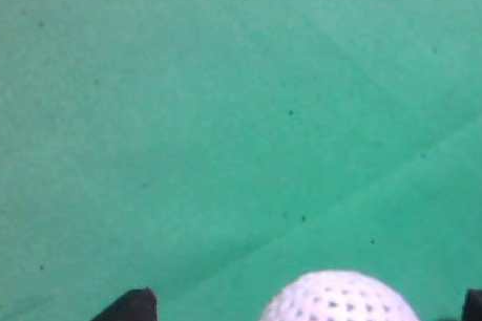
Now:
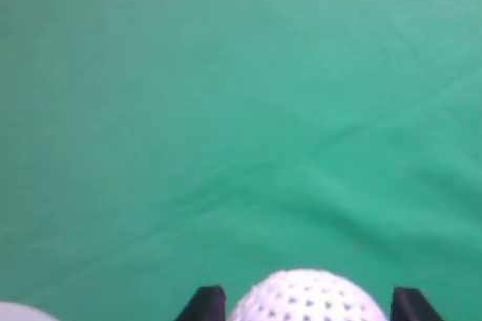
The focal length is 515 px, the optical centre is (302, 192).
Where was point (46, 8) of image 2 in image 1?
out of view
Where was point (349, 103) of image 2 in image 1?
[274, 176]
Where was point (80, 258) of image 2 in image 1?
out of view
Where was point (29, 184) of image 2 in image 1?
out of view
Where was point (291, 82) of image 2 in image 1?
[155, 137]
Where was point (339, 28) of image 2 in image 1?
[247, 24]
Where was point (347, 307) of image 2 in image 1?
moved
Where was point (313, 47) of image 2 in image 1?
[196, 65]
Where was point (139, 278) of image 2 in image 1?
out of view
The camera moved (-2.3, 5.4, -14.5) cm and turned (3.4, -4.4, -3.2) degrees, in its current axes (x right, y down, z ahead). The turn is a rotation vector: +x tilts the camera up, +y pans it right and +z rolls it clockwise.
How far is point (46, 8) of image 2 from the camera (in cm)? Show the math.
Match in image 1: out of view, so can't triangulate
Estimated depth ≈ 30.4 cm
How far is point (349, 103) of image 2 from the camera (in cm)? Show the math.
Match in image 1: (274, 176)
Lens distortion: small
With the camera's turn undone = (274, 176) rotated by (-3.4, 4.4, 3.2) degrees = (314, 206)
Shift in y = 206 − 103 = 103 px
Pixels from centre = 206 − 192 = 14 px
Depth = (focal length × move down − pixels from centre × move ahead) / shift = (515 × 5.4 − 14 × (-14.5)) / 103 = (2781 − (-203)) / 103 = 2984 / 103 = 29.0 cm
